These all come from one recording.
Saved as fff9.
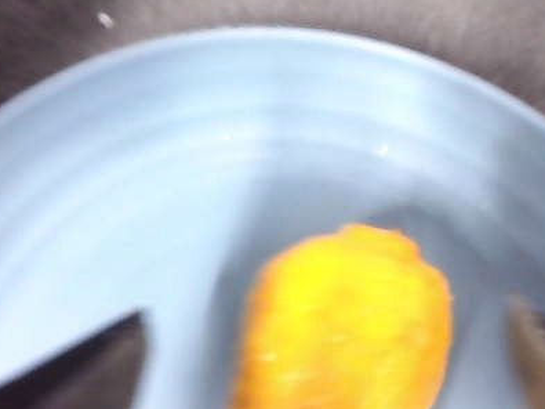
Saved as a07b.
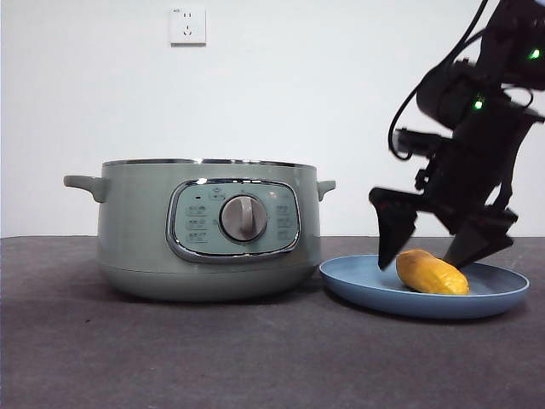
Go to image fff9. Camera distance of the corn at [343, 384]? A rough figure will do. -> 4 in
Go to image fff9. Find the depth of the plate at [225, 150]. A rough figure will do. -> 6 in
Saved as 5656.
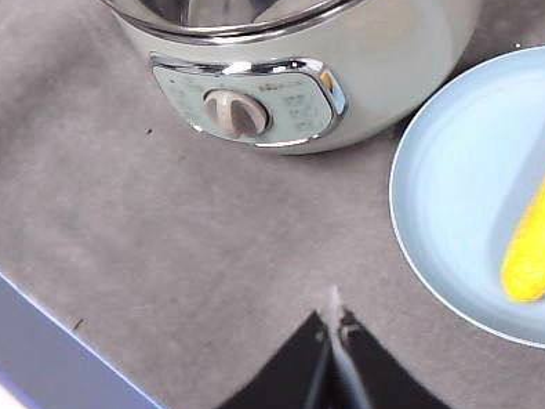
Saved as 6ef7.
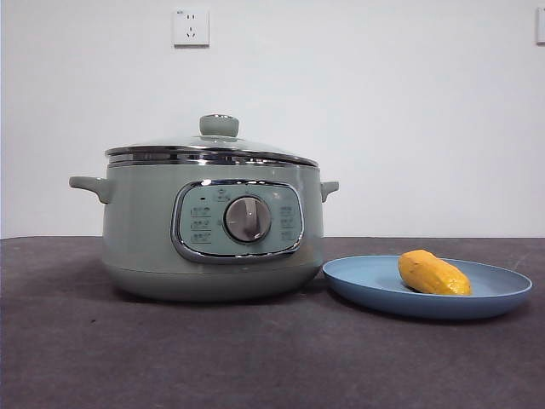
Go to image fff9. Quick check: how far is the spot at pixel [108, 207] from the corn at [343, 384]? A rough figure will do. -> 3 in
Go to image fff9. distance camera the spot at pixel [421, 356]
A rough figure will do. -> 4 in
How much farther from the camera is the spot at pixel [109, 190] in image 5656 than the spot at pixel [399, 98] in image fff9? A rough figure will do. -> 14 in
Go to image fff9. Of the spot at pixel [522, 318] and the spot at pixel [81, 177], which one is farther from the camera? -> the spot at pixel [81, 177]
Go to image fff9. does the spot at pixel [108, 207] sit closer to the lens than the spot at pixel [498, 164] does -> no
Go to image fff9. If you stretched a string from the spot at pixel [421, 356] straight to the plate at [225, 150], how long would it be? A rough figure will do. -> 3 in
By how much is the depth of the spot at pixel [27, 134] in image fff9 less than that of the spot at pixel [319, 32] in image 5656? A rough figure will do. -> 7 in
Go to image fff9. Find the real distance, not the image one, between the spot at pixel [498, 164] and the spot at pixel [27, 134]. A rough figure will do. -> 4 in
